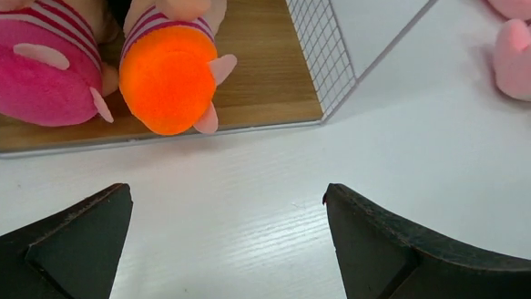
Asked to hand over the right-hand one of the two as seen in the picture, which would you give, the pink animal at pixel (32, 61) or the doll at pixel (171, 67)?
the doll
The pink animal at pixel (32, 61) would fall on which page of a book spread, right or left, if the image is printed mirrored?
right
